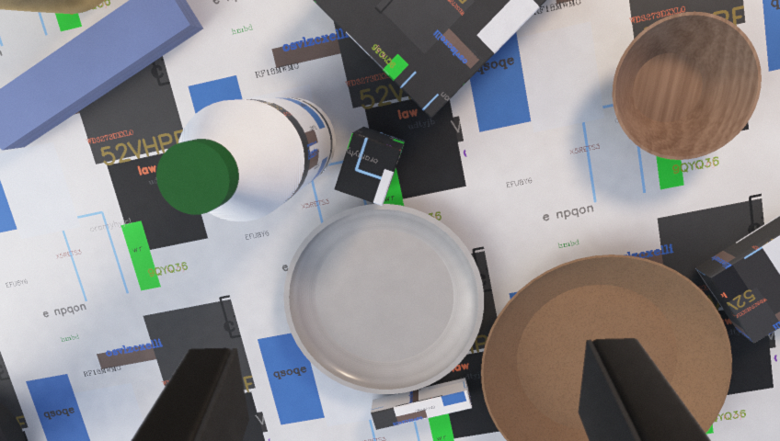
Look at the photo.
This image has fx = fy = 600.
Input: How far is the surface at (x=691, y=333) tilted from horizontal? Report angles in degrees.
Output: 36
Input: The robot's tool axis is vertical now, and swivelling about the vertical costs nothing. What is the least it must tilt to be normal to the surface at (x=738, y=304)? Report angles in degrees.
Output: 0
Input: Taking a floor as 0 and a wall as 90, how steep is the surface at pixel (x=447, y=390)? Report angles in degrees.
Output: 89
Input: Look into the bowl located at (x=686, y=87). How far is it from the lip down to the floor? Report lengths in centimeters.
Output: 2.9
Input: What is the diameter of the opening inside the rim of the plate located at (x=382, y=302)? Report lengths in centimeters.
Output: 13.7
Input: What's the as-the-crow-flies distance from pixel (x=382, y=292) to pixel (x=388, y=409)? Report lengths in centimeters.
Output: 8.6
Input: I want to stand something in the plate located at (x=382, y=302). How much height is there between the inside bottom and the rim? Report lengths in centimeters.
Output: 1.1
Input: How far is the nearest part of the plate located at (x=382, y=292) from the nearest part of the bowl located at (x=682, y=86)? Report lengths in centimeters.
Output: 12.7
